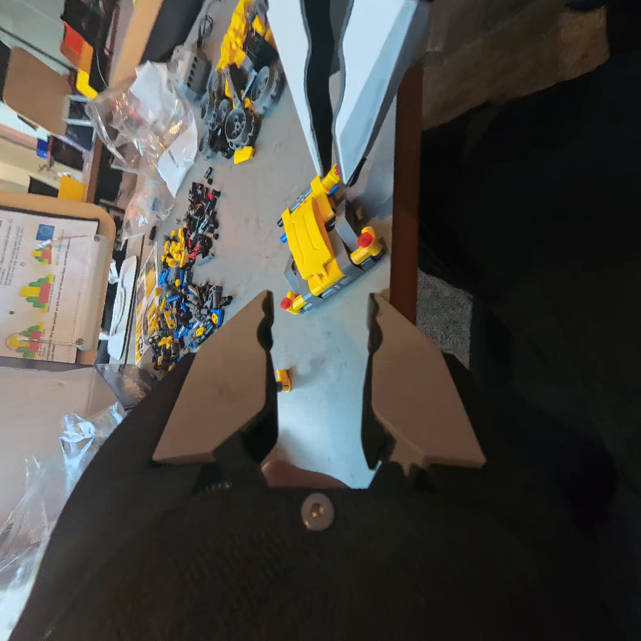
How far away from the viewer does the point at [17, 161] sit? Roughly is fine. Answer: 490 cm
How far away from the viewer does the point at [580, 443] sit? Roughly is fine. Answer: 23 cm
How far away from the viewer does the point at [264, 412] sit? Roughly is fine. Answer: 7 cm
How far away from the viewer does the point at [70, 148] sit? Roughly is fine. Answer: 421 cm
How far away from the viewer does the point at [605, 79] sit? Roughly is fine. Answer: 16 cm
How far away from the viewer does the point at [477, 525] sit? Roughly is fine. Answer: 5 cm
